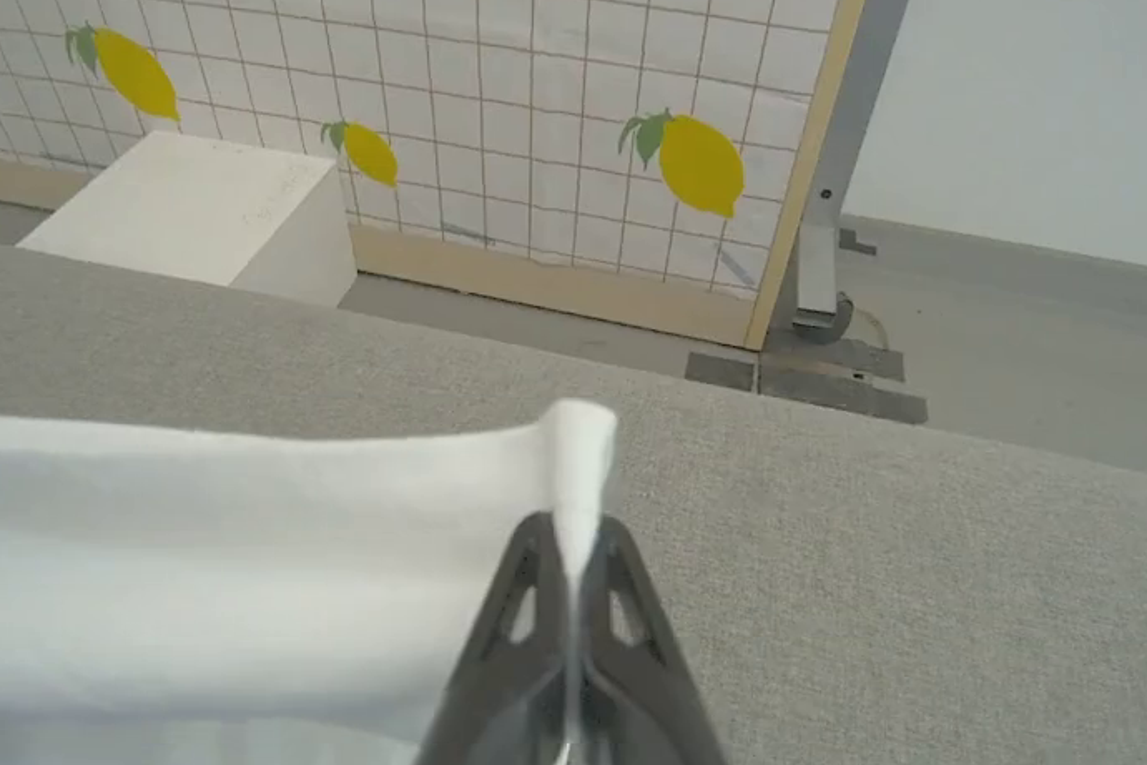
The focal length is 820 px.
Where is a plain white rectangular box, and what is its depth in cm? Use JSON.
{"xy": [211, 212], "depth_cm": 80.3}
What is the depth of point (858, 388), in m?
0.864
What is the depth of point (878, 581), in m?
0.274
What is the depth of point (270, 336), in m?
0.356
